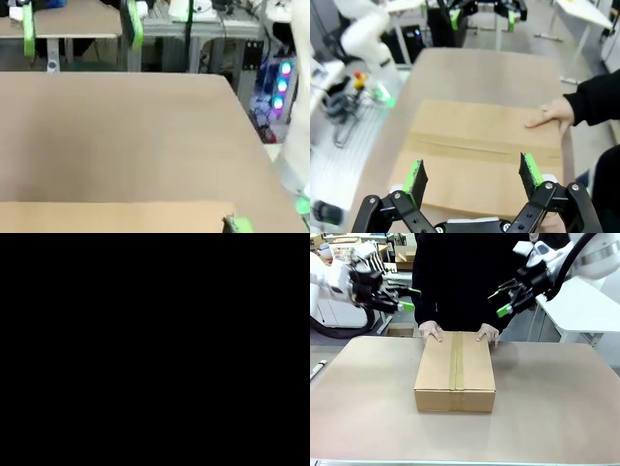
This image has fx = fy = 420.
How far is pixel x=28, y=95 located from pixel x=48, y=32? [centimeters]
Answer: 73.1
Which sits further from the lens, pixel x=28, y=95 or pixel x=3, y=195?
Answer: pixel x=28, y=95
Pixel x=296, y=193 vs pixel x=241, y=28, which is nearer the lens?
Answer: pixel x=296, y=193
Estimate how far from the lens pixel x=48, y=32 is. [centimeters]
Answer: 151.6
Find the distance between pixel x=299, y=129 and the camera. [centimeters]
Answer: 81.1
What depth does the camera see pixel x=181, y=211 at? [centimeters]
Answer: 46.3
